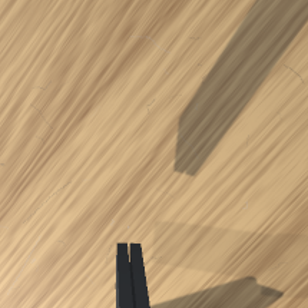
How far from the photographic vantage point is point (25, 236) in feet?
0.628

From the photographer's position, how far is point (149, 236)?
191mm

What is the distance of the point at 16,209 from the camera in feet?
0.615

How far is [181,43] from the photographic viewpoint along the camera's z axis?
0.168 metres

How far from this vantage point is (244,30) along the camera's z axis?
0.166 m

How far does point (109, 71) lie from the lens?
0.170 m
